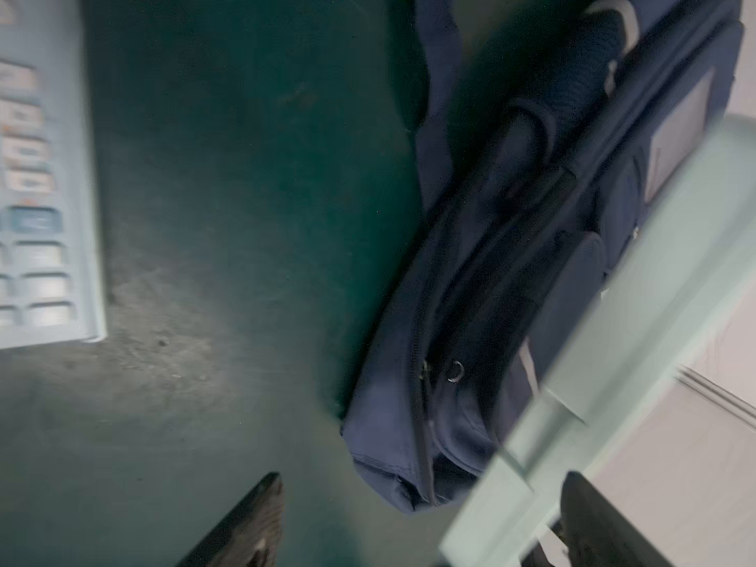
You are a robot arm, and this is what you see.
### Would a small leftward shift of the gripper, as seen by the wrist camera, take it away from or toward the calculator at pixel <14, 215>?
toward

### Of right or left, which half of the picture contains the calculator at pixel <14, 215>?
left

